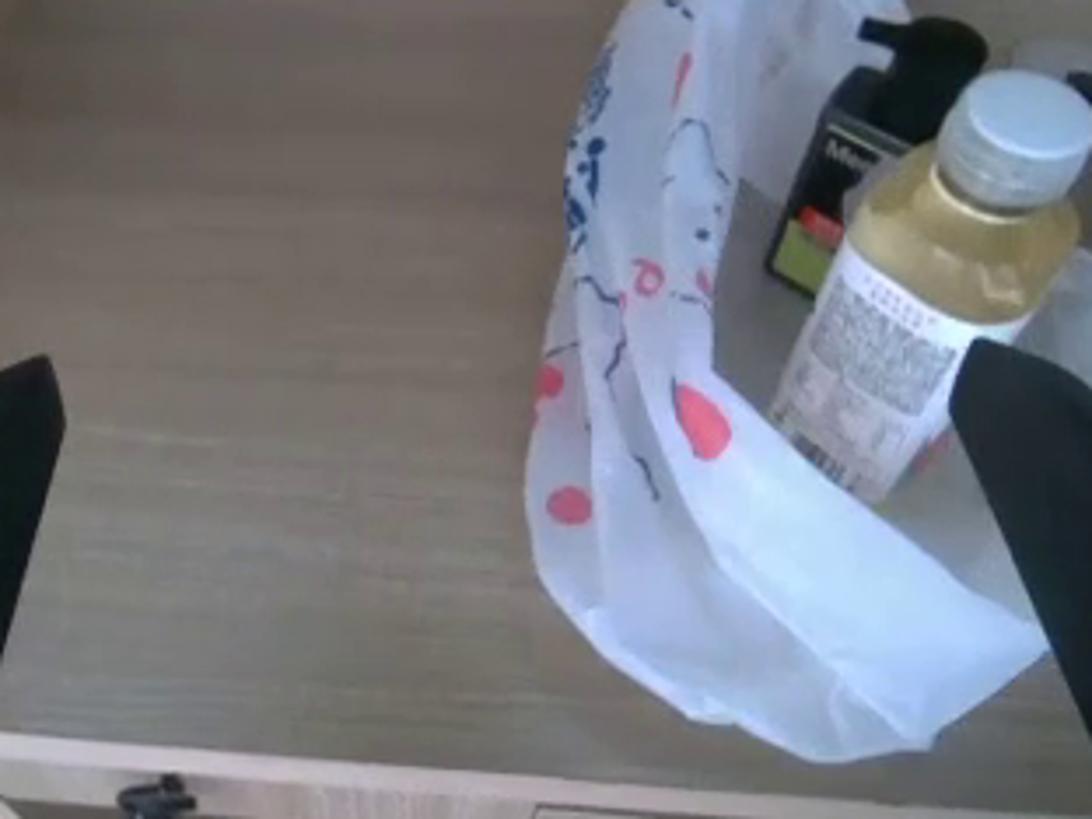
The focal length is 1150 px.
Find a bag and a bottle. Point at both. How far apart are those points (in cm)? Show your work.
Bag: at (820, 621), depth ~ 36.8 cm
Bottle: at (967, 222), depth ~ 34.3 cm
Gap in the image plane ~ 12.9 cm
Depth gap = 36.8 - 34.3 = 2.5 cm
Distance = sqrt(gap in the image plane**2 + depth gap**2) = sqrt(12.9**2 + 2.5**2) = 13.1 cm
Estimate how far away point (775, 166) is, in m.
0.530
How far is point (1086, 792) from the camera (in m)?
0.396
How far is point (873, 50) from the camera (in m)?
0.504
